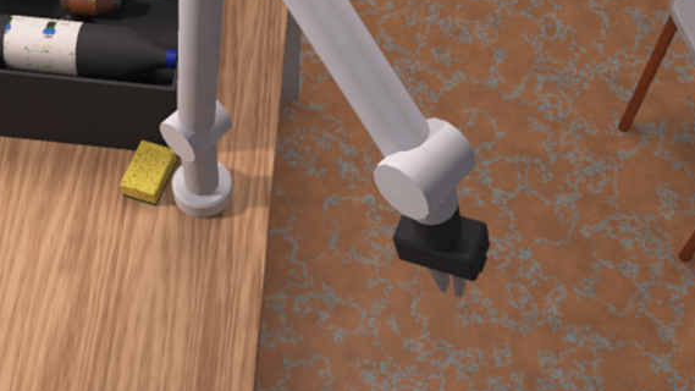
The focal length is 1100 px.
Prompt: Between point <618, 88> and the bottle at pixel <90, 1>, which is further from where the shot was taken?
Response: Point <618, 88>

Prompt: What distance is the sponge at pixel <148, 172> from the camera at in m?
Response: Roughly 1.67 meters

Prompt: I'd like the distance from the camera to point <379, 22>. Answer in m.
Response: Roughly 2.94 meters

Prompt: Point <327, 324> or point <337, 21>, farther from camera?
Response: Point <327, 324>

Prompt: Say how much deeper point <608, 84> sits than point <86, 50>. Answer in m.
Response: Roughly 1.14 meters

Prompt: Would you say point <141, 176> lies more than 3 meters from where the camera is? Answer yes or no.
Response: No

Prompt: Using depth, how far is the sponge at pixel <148, 172> from the bottle at pixel <90, 1> in m?
Response: Roughly 0.35 meters

